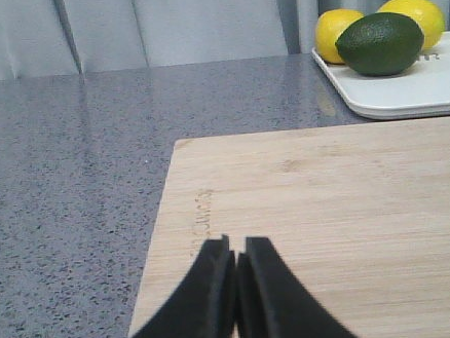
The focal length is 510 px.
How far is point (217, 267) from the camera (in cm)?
9.7
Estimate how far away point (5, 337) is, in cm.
22.7
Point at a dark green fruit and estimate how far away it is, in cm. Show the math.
Pixel: (382, 43)
Endpoints: (365, 17), (398, 72)
Span in pixels = sqrt((398 - 365)**2 + (72 - 17)**2) = 64 px
Physical span ~ 6.7 cm
Distance from the camera = focal length * physical span / span in pixels = 510 * 6.7 / 64 = 53.4 cm
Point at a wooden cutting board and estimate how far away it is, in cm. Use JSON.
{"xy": [421, 227], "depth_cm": 24.8}
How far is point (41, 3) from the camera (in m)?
0.622
